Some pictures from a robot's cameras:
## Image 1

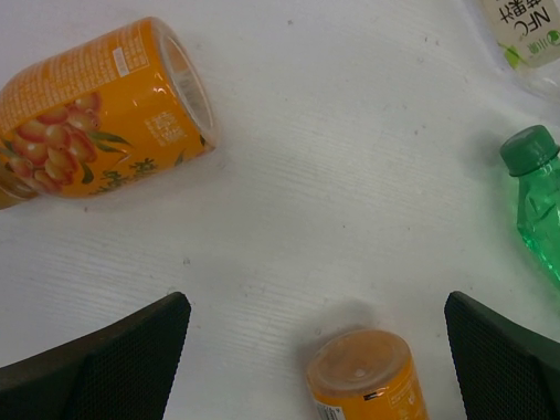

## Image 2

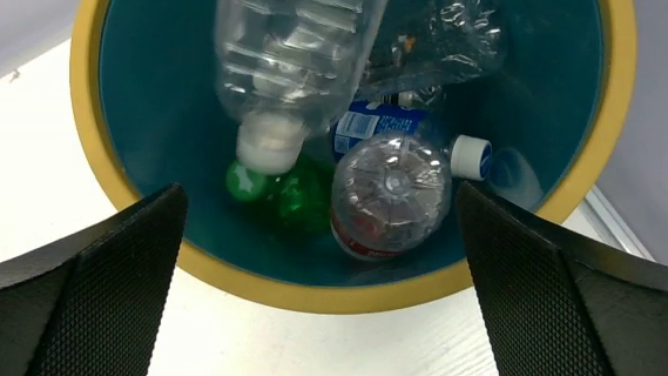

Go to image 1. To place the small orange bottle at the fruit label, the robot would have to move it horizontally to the right in the image.
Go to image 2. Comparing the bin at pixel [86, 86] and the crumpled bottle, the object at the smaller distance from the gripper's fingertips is the bin.
